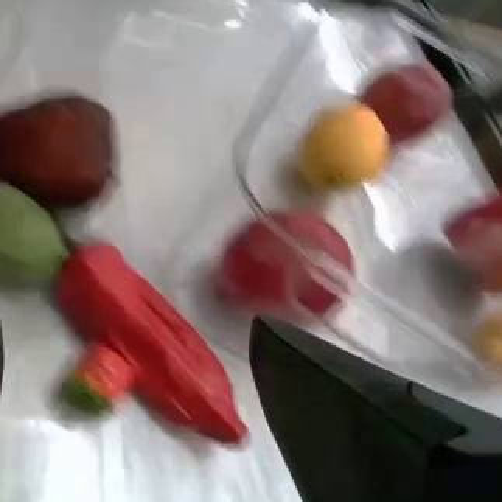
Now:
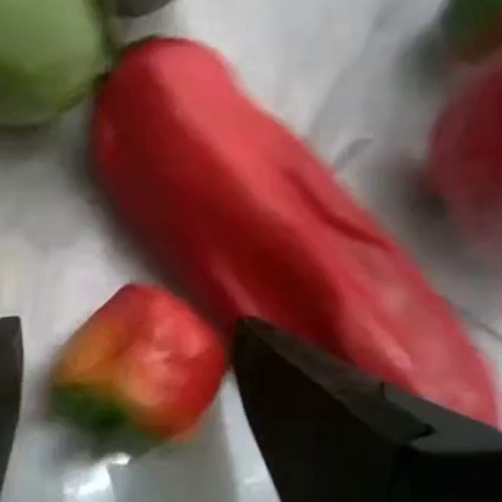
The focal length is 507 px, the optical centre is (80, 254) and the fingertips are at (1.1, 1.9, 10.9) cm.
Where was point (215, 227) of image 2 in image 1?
[114, 327]
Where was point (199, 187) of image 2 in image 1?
[106, 311]
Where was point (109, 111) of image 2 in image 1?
[67, 278]
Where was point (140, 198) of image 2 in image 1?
[82, 315]
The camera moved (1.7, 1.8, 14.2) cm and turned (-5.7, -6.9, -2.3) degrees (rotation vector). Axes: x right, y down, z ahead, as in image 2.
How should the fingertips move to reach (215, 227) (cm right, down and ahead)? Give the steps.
Same point in image 1: (114, 327)
Lens distortion: small
With the camera's turn undone = (114, 327) rotated by (5.7, 6.9, 2.3) degrees = (174, 279)
Parallax in y = 279 − 227 = 52 px
Pixels from centre = 279 − 254 = 25 px
Depth = (focal length × move down − pixels from centre × move ahead) / parallax = (507 × 1.8 − 25 × 14.2) / 52 = (912.6 − 355) / 52 = 557.6 / 52 = 10.7 cm
Right of the camera = (x − centre x) × depth / focal length = (215 − 80) × 10.7 / 507 = 2.8 cm
Down from the camera = (y − centre y) × depth / focal length = (227 − 254) × 10.7 / 507 = -0.6 cm
Offset = (right, down, depth) − fingertips = (2.8, -0.6, 10.7) − (1.1, 1.9, 10.9) = (1.7, -2.5, -0.2) cm
Would the fingertips close on that exact spot? no
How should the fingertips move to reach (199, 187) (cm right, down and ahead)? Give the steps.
Same point in image 1: (106, 311)
Lens distortion: small
With the camera's turn undone = (106, 311) rotated by (5.7, 6.9, 2.3) degrees = (166, 263)
Parallax in y = 263 − 187 = 76 px
Pixels from centre = 263 − 254 = 9 px
Depth = (focal length × move down − pixels from centre × move ahead) / parallax = (507 × 1.8 − 9 × 14.2) / 76 = (912.6 − 127.8) / 76 = 784.8 / 76 = 10.3 cm
Right of the camera = (x − centre x) × depth / focal length = (199 − 80) × 10.3 / 507 = 2.4 cm
Down from the camera = (y − centre y) × depth / focal length = (187 − 254) × 10.3 / 507 = -1.4 cm
Offset = (right, down, depth) − fingertips = (2.4, -1.4, 10.3) − (1.1, 1.9, 10.9) = (1.3, -3.3, -0.6) cm
Would the fingertips close on that exact spot? no
